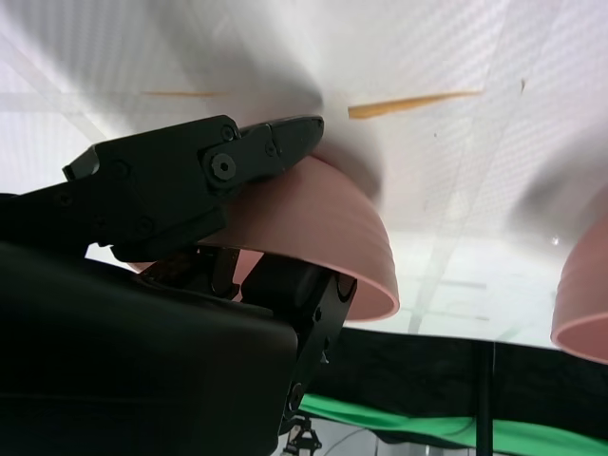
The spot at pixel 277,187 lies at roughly 0.12 m from the camera.
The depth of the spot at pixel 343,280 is 0.13 m.
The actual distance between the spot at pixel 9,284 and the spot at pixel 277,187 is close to 0.08 m.
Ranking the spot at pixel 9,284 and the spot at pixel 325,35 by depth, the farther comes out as the spot at pixel 325,35.
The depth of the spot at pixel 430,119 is 0.14 m.
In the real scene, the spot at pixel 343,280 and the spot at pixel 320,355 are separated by 0.03 m, point to point.
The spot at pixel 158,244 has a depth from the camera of 0.08 m.
